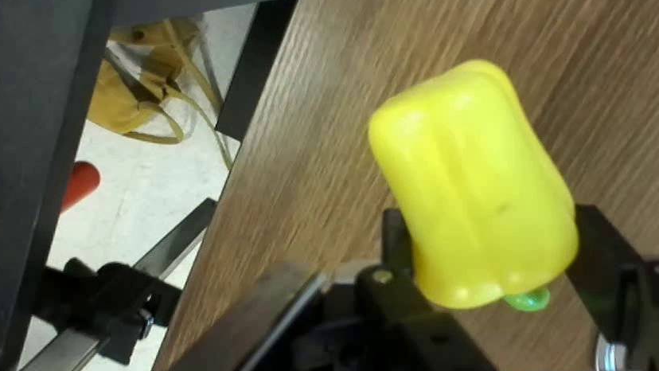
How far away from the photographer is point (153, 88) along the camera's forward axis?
1.023 m

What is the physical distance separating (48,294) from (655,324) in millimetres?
281

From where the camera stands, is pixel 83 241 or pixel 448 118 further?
pixel 83 241

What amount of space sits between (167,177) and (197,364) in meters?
1.086

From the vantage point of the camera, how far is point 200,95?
1.054 meters

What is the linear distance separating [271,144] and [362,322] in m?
0.171

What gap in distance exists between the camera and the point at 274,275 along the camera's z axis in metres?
0.125

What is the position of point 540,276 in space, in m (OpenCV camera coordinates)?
(0.057, 0.025, 0.153)

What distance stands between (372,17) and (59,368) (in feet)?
0.674

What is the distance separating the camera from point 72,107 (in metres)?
0.214

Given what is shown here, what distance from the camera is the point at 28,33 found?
7.95 inches

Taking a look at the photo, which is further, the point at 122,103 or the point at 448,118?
the point at 122,103

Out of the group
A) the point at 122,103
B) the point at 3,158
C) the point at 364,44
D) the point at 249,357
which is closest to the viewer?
the point at 249,357

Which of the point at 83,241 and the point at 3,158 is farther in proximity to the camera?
the point at 83,241

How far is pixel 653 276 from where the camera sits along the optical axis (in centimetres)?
11.7

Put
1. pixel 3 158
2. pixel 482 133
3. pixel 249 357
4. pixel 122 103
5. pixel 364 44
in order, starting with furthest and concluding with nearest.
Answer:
pixel 122 103
pixel 364 44
pixel 3 158
pixel 482 133
pixel 249 357

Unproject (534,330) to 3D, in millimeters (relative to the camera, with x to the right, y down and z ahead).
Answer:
(104, 74, 288)

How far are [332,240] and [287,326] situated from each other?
0.599 ft

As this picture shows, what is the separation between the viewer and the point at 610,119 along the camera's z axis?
24.6 cm

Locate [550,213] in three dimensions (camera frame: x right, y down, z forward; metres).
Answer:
(0.060, 0.008, 0.153)

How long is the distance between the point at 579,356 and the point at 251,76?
0.832 meters

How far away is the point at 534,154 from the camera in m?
0.157

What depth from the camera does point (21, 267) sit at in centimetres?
23.4
